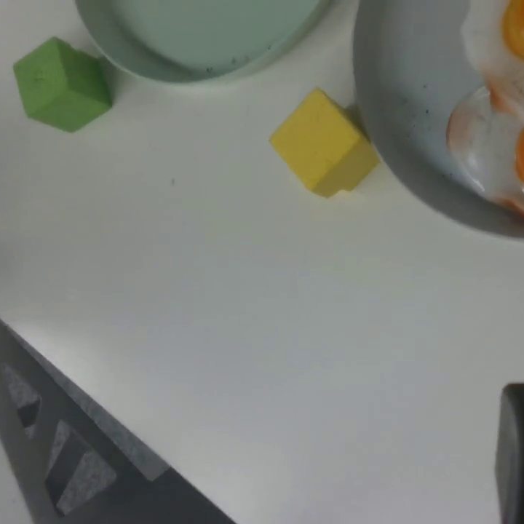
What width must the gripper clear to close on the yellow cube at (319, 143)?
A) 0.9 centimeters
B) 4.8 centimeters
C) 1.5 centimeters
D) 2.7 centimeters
B
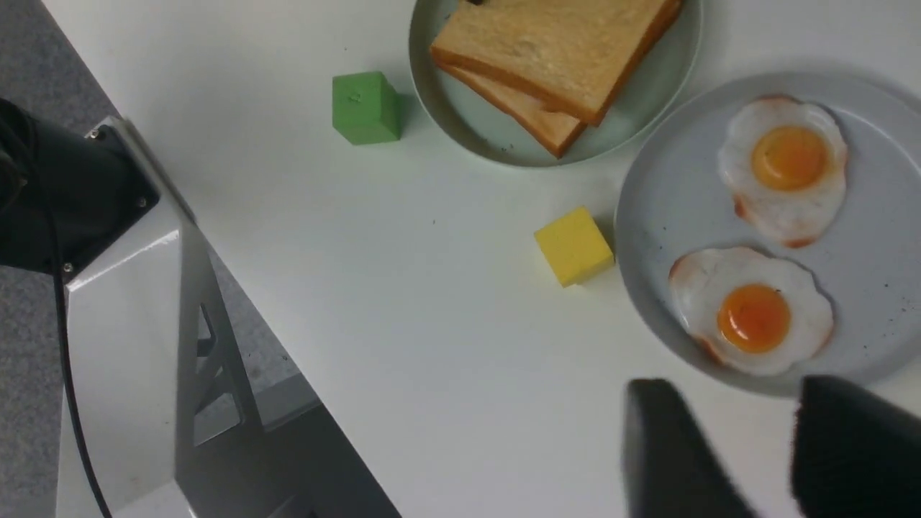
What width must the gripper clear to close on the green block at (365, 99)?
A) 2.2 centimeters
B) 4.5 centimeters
B
